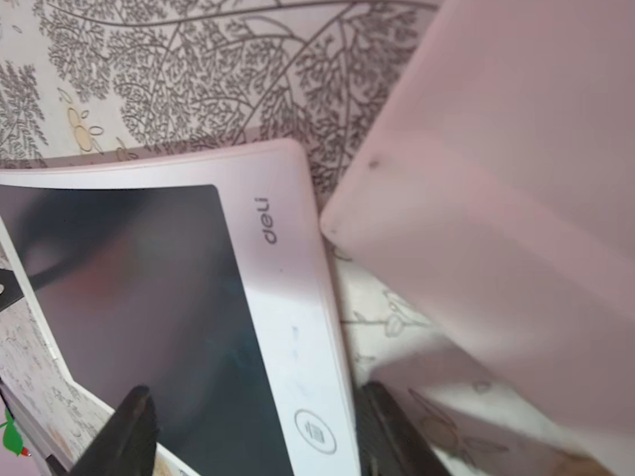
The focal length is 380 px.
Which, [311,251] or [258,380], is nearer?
[311,251]

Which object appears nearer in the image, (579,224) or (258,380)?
(579,224)

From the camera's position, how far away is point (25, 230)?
0.16m

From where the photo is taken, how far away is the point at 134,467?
8.1 cm

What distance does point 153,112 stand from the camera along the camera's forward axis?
90 mm

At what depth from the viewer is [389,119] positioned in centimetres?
6.4

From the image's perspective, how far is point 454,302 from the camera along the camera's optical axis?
0.07 meters

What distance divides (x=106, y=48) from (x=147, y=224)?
0.05m

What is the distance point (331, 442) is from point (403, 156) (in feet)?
0.25

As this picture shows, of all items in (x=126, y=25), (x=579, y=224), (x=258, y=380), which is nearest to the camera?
(x=579, y=224)

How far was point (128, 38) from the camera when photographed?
0.272 ft

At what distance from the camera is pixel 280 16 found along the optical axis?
6.4 cm

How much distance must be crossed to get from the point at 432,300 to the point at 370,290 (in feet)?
0.04

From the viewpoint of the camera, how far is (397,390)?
9.1cm

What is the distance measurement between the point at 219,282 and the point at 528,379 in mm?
69

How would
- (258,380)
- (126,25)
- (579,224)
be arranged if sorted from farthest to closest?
(258,380) → (126,25) → (579,224)

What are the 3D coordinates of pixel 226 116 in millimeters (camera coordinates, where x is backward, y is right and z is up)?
(-79, -20, 25)

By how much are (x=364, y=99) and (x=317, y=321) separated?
4.7 cm

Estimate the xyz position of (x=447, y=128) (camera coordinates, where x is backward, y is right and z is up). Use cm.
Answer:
(-6.1, 1.9, 1.6)

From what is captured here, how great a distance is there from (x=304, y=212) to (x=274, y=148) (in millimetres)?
14

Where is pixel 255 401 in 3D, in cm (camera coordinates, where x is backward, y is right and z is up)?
(-11.9, -2.0, -4.5)

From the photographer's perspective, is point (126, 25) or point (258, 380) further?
point (258, 380)

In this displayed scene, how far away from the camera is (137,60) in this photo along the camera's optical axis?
0.278 ft
